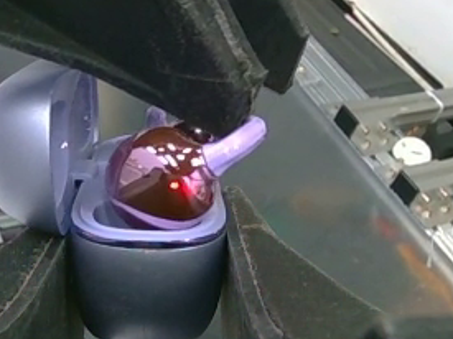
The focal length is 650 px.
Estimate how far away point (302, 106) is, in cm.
78.9
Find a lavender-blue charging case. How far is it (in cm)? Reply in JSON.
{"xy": [147, 285], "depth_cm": 10.3}
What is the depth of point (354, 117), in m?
0.755
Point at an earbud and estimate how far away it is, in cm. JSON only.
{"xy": [162, 175], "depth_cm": 10.5}
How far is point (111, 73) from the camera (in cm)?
11.0
